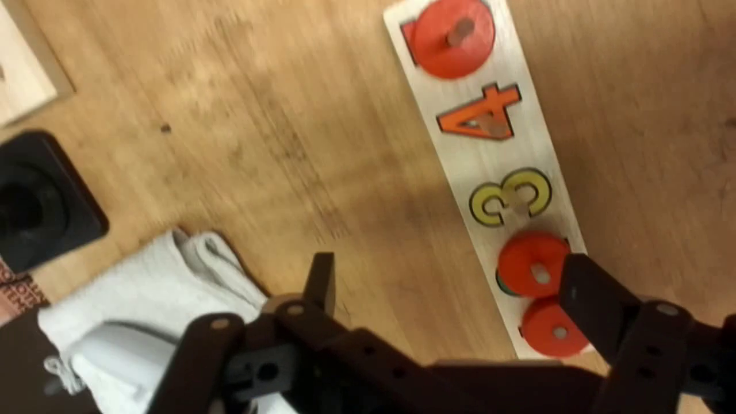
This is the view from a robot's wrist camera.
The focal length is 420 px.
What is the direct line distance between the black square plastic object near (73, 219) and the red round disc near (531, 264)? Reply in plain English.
Roughly 27.1 cm.

